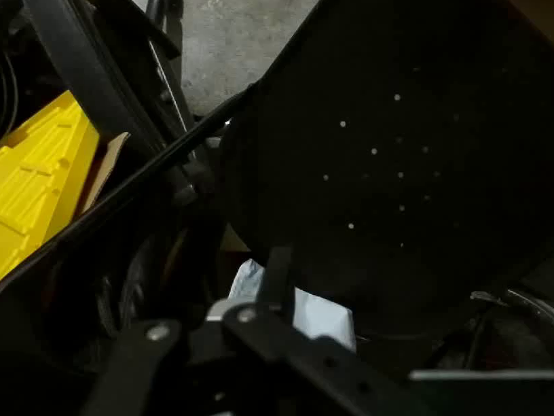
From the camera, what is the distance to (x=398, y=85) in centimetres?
54.9

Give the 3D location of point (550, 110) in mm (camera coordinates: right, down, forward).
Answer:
(294, -105, 505)

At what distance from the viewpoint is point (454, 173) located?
56.1 cm

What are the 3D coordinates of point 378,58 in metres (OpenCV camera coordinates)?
(0.113, -0.167, 0.545)

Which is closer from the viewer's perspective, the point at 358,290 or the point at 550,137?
the point at 550,137

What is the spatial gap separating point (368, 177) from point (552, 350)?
2.886 feet

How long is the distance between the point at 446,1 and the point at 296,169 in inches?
10.03

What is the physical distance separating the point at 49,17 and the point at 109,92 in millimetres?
136

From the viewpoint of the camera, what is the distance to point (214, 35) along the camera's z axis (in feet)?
4.73

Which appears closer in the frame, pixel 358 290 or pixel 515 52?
pixel 515 52

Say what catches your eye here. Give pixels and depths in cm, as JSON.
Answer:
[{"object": "seat", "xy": [442, 130], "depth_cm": 55.0}, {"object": "yellow lid", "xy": [2, 205], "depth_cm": 85.8}, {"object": "towel", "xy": [322, 317], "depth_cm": 62.2}]

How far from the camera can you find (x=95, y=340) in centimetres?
72.0

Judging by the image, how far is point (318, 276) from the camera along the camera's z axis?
25.91 inches

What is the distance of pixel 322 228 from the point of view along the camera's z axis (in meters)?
0.63

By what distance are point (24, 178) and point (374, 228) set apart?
1.911 feet

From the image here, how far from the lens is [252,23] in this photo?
4.606 feet

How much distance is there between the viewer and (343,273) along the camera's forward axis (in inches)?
25.41

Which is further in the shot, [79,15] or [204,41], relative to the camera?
[204,41]
